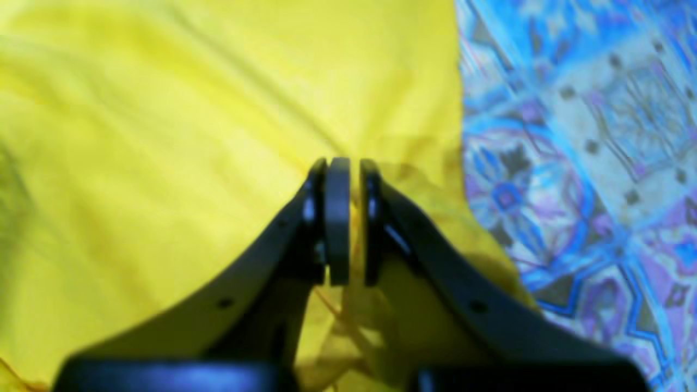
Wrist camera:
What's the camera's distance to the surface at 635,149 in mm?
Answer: 160 mm
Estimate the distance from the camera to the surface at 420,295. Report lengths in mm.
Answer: 70 mm
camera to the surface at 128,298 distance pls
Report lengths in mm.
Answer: 166 mm
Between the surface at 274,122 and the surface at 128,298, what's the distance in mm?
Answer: 129 mm
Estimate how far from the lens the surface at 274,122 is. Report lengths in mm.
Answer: 172 mm
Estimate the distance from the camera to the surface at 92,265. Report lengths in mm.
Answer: 169 mm
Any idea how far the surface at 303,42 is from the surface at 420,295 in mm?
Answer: 163 mm
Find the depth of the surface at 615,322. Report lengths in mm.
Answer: 151 mm
